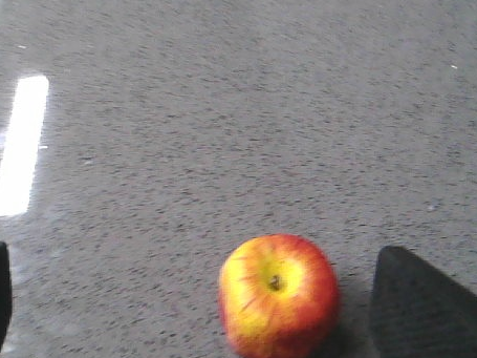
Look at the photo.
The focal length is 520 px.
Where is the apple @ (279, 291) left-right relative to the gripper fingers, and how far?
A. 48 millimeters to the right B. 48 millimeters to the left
A.
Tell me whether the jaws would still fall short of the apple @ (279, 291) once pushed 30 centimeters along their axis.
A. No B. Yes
A.
